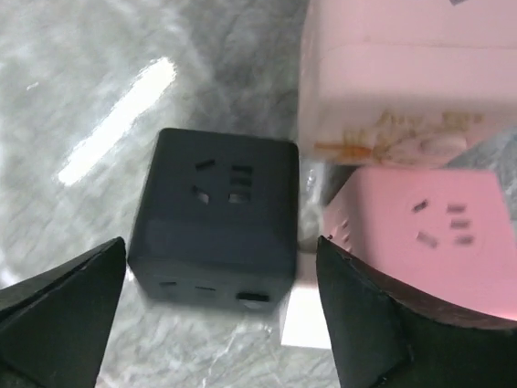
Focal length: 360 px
If each half of the frame held a separate inventory, which half's inventory, left or right, would contain the pink sockets at (426, 241)?
A) right
B) left
A
After a horizontal mirror of the image, is the pink sockets at (426, 241) found to the right or left of the black cube at (216, 214)?
A) left
B) right
A
